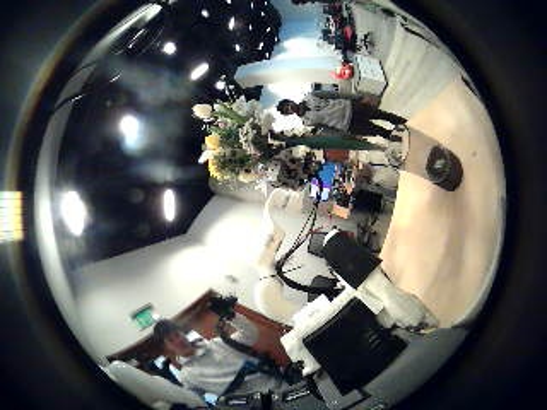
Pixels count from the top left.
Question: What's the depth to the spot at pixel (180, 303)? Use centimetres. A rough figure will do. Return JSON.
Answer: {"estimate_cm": 112}

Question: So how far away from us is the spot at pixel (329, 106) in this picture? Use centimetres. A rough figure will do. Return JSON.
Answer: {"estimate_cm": 106}

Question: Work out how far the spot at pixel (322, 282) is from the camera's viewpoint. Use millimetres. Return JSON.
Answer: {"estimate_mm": 1381}

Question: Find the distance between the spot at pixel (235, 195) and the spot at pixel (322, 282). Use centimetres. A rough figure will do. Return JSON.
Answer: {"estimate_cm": 257}

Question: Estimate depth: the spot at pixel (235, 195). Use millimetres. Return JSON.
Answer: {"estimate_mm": 3101}

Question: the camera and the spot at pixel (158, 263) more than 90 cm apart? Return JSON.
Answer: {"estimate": true}

